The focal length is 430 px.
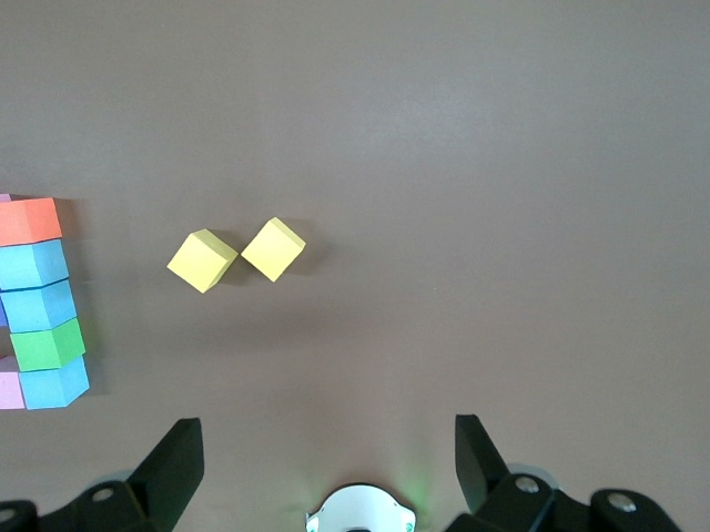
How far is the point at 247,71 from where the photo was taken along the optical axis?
0.598 metres

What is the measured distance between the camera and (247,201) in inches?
25.03

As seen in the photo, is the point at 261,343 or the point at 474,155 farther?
the point at 261,343

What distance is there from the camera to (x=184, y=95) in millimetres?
605

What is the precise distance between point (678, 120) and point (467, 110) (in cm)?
30.5

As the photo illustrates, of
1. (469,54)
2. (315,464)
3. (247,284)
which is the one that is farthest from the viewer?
(315,464)

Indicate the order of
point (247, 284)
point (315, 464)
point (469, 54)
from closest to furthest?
point (469, 54), point (247, 284), point (315, 464)

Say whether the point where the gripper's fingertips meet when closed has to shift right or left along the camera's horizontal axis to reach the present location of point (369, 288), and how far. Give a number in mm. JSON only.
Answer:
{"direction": "right", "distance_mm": 30}

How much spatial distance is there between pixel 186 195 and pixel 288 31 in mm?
274

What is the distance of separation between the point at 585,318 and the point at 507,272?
0.150 meters

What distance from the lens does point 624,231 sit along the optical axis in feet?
2.116

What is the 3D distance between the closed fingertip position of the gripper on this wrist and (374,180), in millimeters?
503

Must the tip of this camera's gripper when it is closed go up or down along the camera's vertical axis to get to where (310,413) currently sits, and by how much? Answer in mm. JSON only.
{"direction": "down", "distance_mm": 182}

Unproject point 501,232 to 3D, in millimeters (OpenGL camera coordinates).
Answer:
(218, 54, -646)

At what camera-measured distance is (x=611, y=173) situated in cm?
62.7

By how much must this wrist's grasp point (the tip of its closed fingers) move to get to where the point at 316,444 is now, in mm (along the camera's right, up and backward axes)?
(-58, -239, -558)

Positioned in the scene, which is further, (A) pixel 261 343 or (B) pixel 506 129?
(A) pixel 261 343

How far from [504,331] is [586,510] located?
0.606 m

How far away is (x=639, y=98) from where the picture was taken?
0.605m

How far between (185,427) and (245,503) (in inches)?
28.48

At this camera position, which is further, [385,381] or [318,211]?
[385,381]

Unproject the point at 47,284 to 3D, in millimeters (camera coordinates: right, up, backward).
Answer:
(-449, -24, -615)

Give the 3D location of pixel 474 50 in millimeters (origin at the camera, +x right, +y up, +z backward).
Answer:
(162, 303, -593)

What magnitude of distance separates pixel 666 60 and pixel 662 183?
17.0 centimetres

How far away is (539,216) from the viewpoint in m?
0.641

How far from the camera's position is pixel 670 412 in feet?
2.320

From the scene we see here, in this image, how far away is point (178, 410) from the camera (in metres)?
0.708
